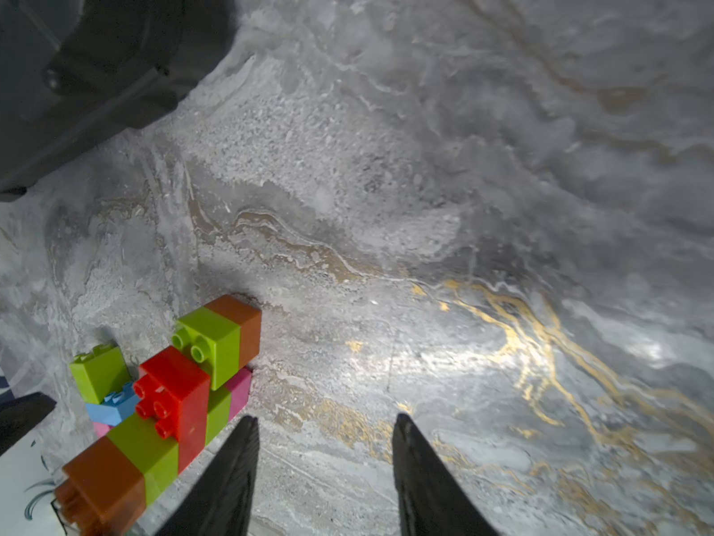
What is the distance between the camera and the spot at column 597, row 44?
The depth is 10.0 cm.
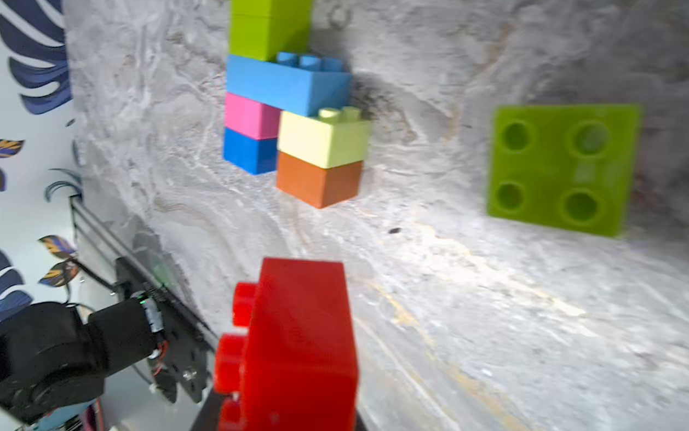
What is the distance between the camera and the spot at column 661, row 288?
The depth is 13.6 cm.
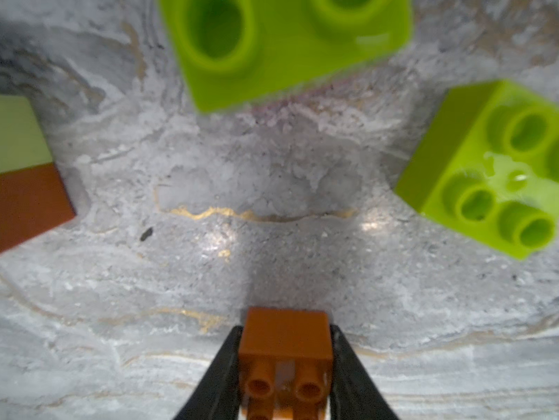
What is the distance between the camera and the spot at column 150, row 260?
The depth is 9.1 cm.
